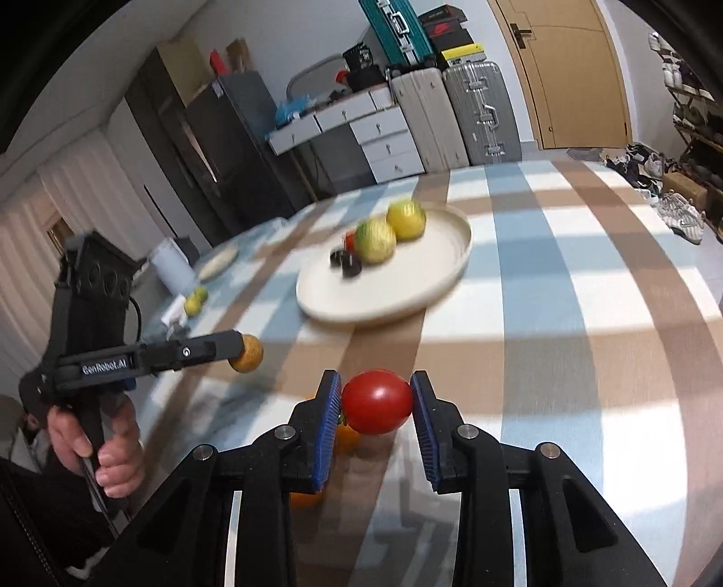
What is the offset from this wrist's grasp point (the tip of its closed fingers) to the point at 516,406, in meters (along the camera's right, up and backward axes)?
(0.085, -0.021, -0.017)

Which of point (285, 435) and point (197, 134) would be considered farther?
point (197, 134)

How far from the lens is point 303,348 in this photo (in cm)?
26.1

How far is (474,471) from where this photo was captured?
61 millimetres

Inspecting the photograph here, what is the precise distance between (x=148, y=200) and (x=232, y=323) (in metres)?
3.399

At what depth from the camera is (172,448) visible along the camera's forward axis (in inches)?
8.80

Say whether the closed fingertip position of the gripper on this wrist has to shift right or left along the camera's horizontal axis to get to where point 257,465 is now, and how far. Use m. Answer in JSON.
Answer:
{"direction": "left", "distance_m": 0.033}

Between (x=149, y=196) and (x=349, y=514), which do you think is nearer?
(x=349, y=514)

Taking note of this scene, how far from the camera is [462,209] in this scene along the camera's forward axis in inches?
13.47

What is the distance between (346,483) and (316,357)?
0.122 meters

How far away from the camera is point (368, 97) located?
1326 millimetres

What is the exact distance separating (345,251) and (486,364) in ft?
0.710

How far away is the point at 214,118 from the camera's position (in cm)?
148.6

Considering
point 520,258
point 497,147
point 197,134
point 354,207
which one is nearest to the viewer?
point 520,258

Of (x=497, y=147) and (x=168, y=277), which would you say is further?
(x=497, y=147)

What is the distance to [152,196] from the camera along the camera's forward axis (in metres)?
2.243

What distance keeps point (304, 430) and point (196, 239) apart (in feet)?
11.140

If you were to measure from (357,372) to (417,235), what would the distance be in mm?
186

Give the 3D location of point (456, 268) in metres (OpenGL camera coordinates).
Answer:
(0.066, 0.036, -0.216)

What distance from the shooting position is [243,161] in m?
1.772

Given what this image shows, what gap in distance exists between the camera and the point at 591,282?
18.0cm

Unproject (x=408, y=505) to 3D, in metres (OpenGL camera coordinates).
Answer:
(0.019, -0.109, -0.128)

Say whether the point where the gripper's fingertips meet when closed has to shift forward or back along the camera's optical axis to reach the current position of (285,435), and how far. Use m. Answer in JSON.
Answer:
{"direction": "back", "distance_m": 0.053}

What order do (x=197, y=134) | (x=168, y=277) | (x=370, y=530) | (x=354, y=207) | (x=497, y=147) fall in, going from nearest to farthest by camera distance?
1. (x=370, y=530)
2. (x=354, y=207)
3. (x=168, y=277)
4. (x=497, y=147)
5. (x=197, y=134)

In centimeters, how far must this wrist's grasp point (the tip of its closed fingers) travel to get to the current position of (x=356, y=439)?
5.1

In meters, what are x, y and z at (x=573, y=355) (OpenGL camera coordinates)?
(0.133, -0.029, -0.150)

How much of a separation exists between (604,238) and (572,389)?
0.182 metres
